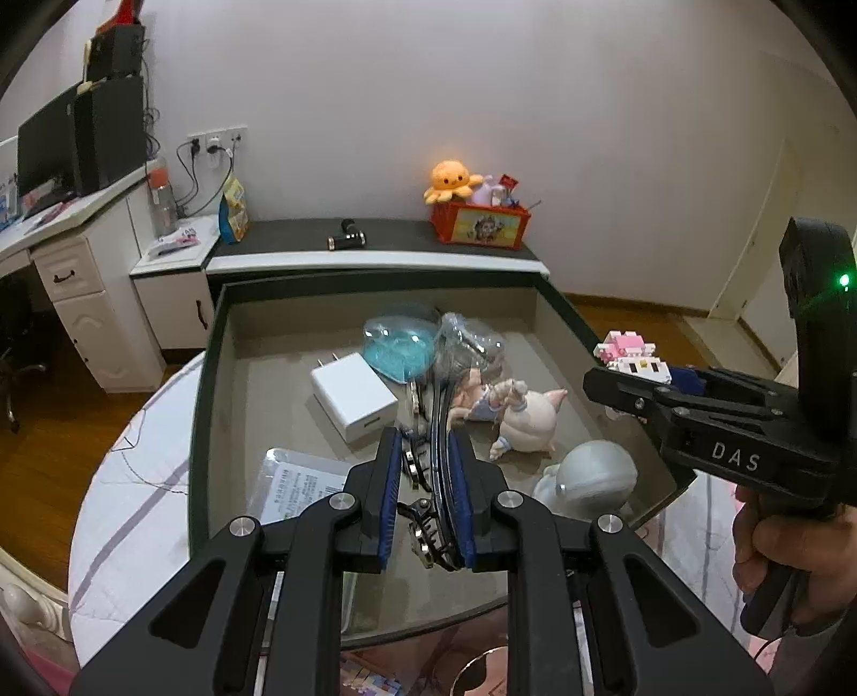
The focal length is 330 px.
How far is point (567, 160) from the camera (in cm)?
116.8
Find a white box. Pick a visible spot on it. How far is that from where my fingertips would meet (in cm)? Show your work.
Where the fingertips would meet: at (420, 438), depth ≈ 13.1 cm
White box: at (358, 402), depth ≈ 19.8 cm
Ahead = object depth - fingertip depth = 19.8 - 13.1 = 6.7 cm
Right of the fingertips ≈ -3.8 cm
Down from the fingertips ≈ -0.4 cm
Distance = sqrt(ahead^2 + right^2 + down^2) = sqrt(6.7^2 + (-3.8)^2 + (-0.4)^2) = 7.7 cm
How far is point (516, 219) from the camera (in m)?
1.11
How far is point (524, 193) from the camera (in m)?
1.26
